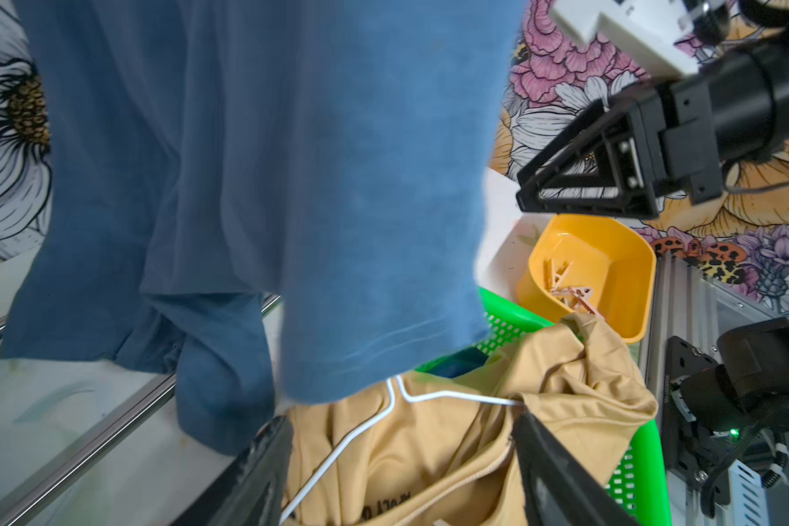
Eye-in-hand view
is the tan-mustard cloth t-shirt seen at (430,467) left of the jaws
(yes/no) Answer: No
How far forward is the tan-mustard cloth t-shirt, measured from the fingertips along where the gripper points? A rough figure will do. Answer: 72 millimetres
End effector frame, image vertical: up or down toward the tan-mustard cloth t-shirt? Answer: Down
